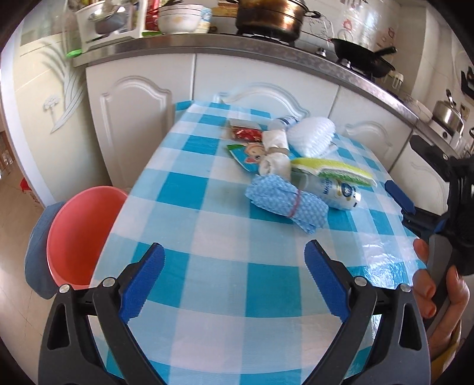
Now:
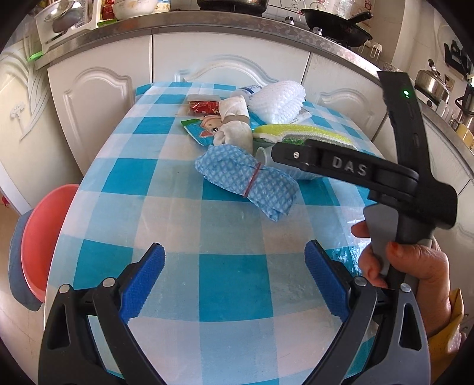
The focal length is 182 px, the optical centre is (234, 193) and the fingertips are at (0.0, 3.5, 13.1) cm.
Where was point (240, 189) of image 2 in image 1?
[287, 211]
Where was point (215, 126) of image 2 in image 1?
[258, 154]
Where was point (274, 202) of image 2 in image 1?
[313, 219]
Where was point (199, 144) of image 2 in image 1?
[245, 169]
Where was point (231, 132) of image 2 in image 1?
[276, 163]
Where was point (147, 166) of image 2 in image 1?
[199, 184]
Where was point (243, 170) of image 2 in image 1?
[289, 196]
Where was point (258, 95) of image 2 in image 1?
[295, 128]
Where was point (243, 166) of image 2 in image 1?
[288, 193]
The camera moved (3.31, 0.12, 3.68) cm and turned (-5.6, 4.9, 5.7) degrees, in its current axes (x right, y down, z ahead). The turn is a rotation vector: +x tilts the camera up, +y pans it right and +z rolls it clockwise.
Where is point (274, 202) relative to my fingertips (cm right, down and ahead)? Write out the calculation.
In image 1: (313, 219)
Lens distortion: too large to triangulate
Depth by eye ≈ 15.8 cm
Right of the camera = (x - centre x) × depth / focal length = (274 - 234) × 15.8 / 182 = 3.5 cm
Down from the camera = (y - centre y) × depth / focal length = (202 - 193) × 15.8 / 182 = 0.8 cm
Offset = (right, down, depth) - fingertips = (3.5, 0.8, 15.8) - (0.0, 3.5, 13.1) = (3.5, -2.7, 2.7) cm
Between the fingers? no
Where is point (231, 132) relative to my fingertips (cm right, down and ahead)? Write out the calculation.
In image 1: (276, 163)
Lens distortion: small
Corrected for the turn = (276, 163) rotated by (5.6, -4.9, -5.7) degrees = (257, 142)
Parallax in x = 257 - 231 = 26 px
Pixels from centre = 257 - 234 = 23 px
Depth = (focal length × move right - pixels from centre × move ahead) / parallax = (182 × 3.31 - 23 × 3.68) / 26 = (602.42 - 84.64) / 26 = 517.78 / 26 = 19.9 cm
Right of the camera ≈ -0.3 cm
Down from the camera ≈ -7.0 cm
Offset = (right, down, depth) - fingertips = (-0.3, -7.0, 19.9) - (0.0, 3.5, 13.1) = (-0.3, -10.5, 6.8) cm
Between the fingers? no
